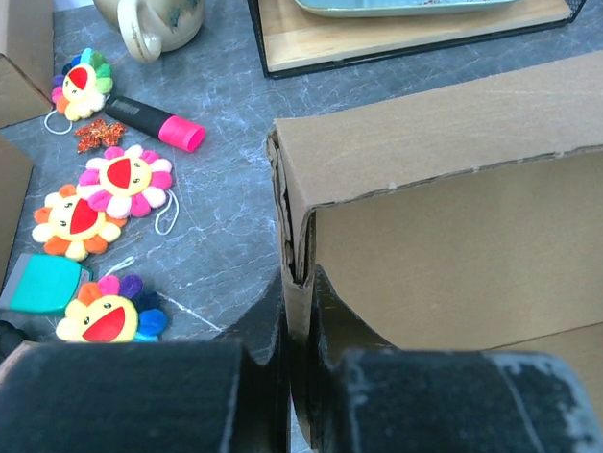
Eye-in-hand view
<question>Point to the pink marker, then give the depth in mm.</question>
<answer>(153,123), 333mm</answer>
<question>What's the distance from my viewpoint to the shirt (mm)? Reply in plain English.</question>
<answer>I can't find the shirt in this picture.</answer>
